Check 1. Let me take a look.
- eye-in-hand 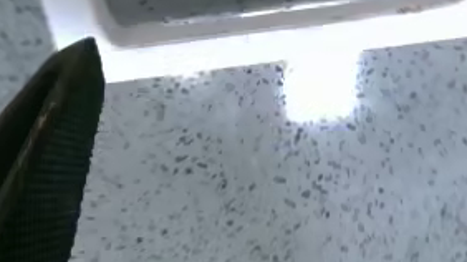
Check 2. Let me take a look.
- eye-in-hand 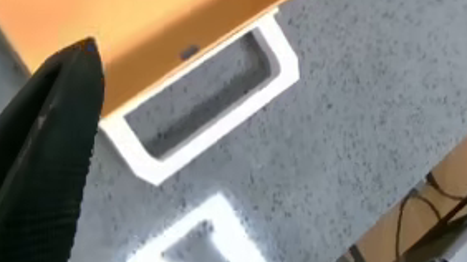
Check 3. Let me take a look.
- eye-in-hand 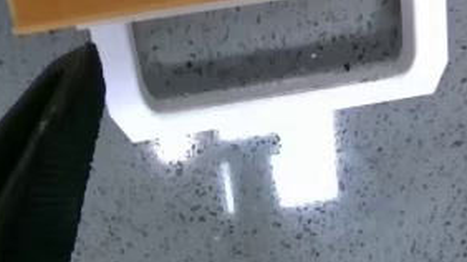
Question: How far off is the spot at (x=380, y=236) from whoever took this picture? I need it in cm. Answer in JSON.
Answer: {"result_cm": 29.2}

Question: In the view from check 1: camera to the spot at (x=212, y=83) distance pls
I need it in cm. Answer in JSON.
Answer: {"result_cm": 21.1}

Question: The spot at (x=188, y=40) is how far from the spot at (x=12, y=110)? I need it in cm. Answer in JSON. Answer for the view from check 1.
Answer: {"result_cm": 7.9}

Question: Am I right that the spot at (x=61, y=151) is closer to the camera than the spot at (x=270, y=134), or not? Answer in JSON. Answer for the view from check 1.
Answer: {"result": true}

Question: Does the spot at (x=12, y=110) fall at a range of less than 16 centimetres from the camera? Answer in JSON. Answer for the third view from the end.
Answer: {"result": true}

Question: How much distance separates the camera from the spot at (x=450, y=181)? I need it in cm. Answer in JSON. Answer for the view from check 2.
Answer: {"result_cm": 155.9}

